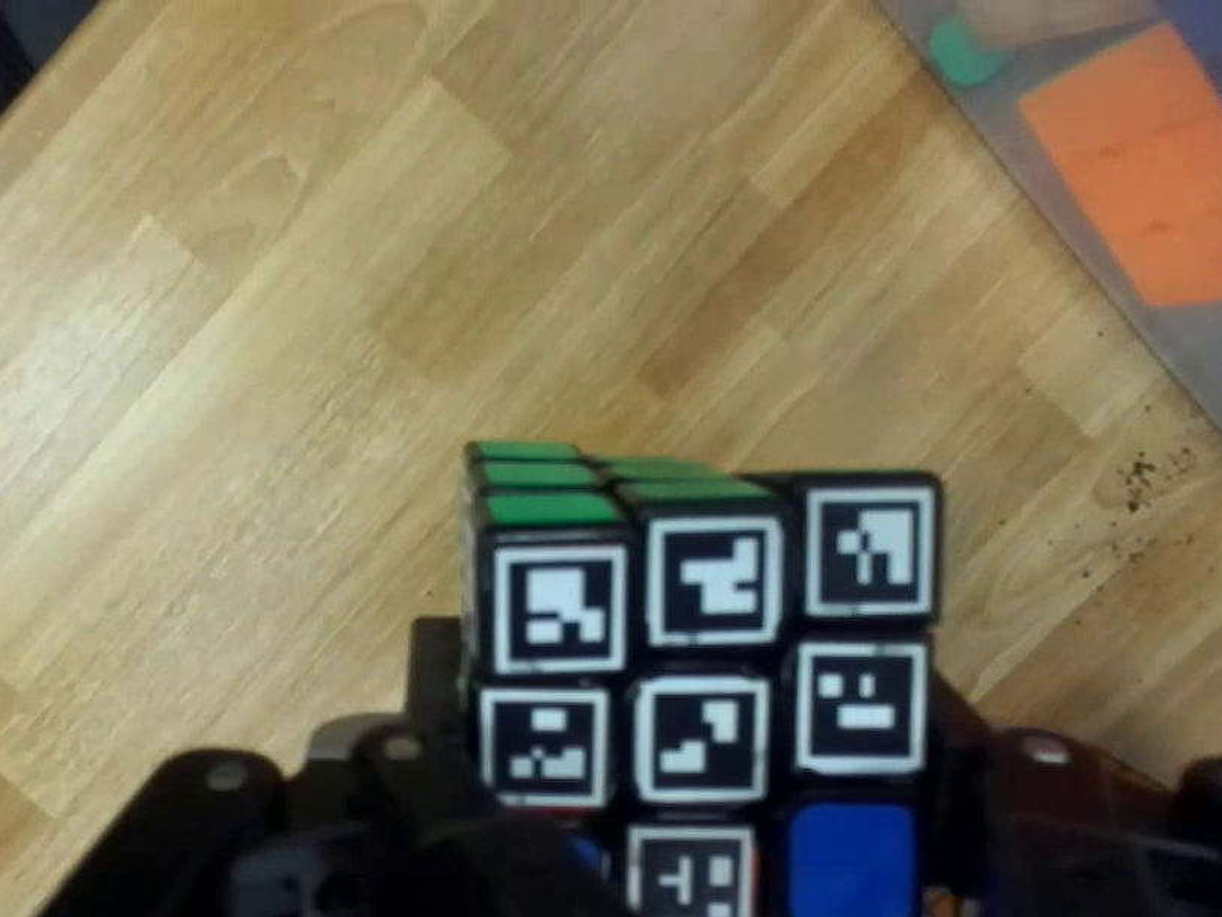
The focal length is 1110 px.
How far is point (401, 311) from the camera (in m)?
0.255
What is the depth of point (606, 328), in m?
0.255
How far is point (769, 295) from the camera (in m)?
0.253
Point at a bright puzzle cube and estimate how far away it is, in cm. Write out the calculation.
Position in the image: (703, 602)
Edges: (465, 677), (926, 695)
Span in pixels = √((926 − 465)² + (695 − 677)²) = 461 px
Actual span ≈ 5.6 cm
Depth = focal length × actual span ÷ span in pixels = 1110 × 5.6 ÷ 461 = 13.5 cm
